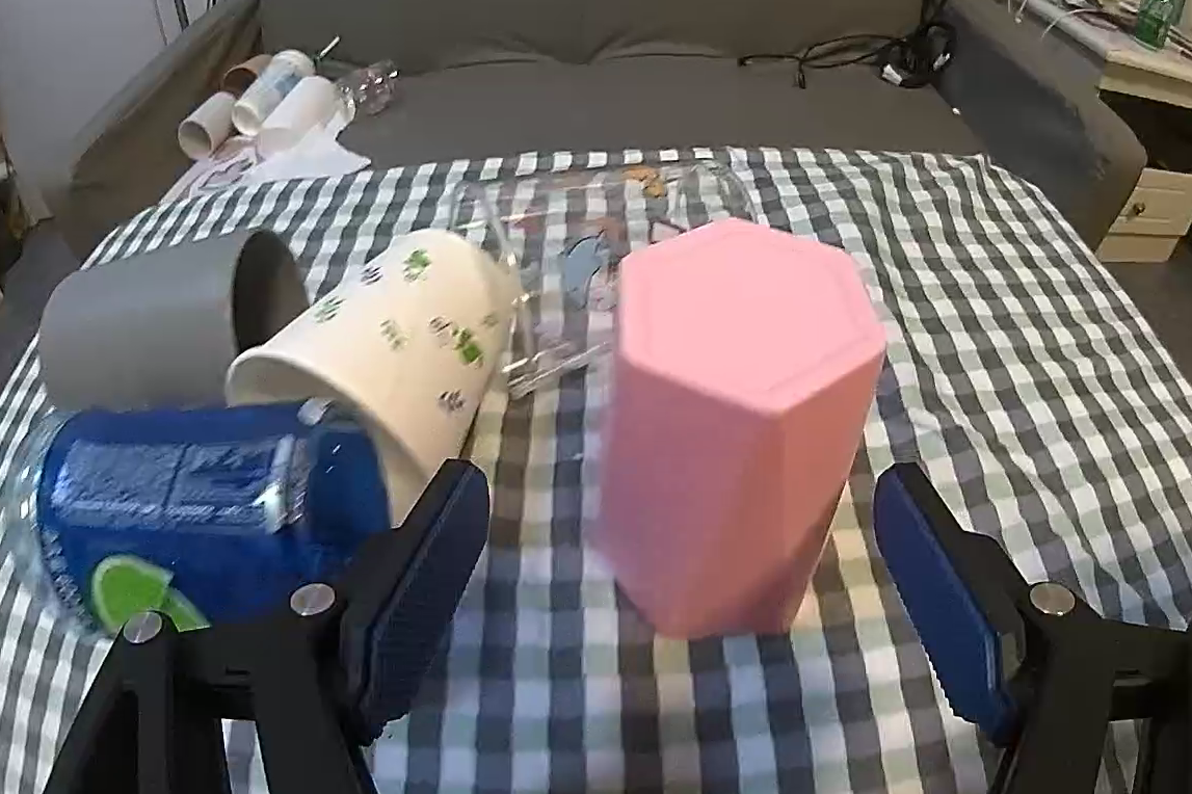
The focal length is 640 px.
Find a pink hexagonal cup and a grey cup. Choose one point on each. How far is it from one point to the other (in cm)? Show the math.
Pink hexagonal cup: at (746, 360), depth ≈ 10.7 cm
Grey cup: at (146, 331), depth ≈ 14.8 cm
Gap in the image plane ≈ 17.7 cm
Depth gap = 14.8 − 10.7 = 4.1 cm
Total distance = √(gap in the image plane² + depth gap²) = √(17.7² + 4.1²) = 18.2 cm
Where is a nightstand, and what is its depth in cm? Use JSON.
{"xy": [1168, 87], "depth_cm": 84.8}
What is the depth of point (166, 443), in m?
0.116
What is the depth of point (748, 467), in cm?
10.8
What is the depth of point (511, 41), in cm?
96.0
